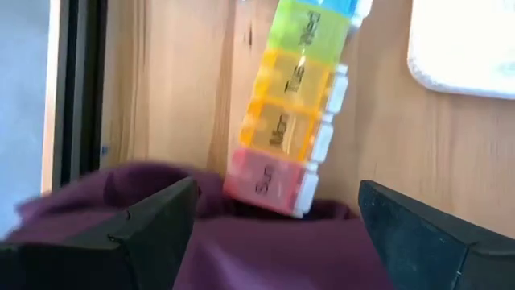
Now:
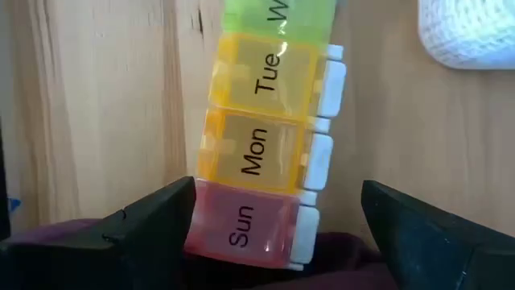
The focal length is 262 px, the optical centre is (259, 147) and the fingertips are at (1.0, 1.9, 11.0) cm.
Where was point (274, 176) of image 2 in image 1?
[290, 149]
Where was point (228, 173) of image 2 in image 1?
[260, 143]
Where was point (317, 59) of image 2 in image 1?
[329, 73]
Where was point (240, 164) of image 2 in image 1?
[269, 137]
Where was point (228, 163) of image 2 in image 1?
[260, 135]
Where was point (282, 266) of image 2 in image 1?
[289, 213]
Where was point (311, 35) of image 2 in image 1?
[327, 56]
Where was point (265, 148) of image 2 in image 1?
[287, 129]
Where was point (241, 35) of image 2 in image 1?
[279, 50]
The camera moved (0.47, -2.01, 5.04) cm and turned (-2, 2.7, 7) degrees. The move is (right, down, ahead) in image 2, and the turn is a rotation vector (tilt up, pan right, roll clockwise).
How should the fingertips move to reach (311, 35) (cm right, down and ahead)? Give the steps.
Same point in image 1: (327, 56)
Lens distortion: small
Without the rotation = (327, 56) rotated by (2, -2.7, -7) degrees = (303, 40)
Parallax in x = 303 - 311 = -8 px, too small to triangulate
Depth by eye ≈ 10.2 cm
Right of the camera = (x - centre x) · depth / focal length = (311 - 259) · 10.2 / 262 = 2.0 cm
Down from the camera = (y - centre y) · depth / focal length = (35 - 147) · 10.2 / 262 = -4.4 cm
From the fingertips = (right, down, depth) - fingertips = (2.0, -4.4, 10.2) - (1.0, 1.9, 11.0) = (1.0, -6.3, -0.8) cm
Is that point where the fingertips would close? no
